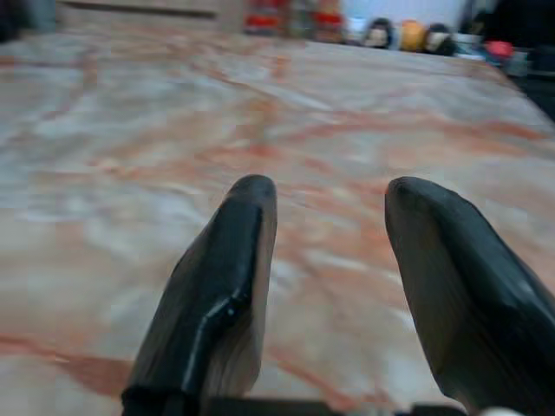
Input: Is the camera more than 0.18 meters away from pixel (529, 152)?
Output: yes
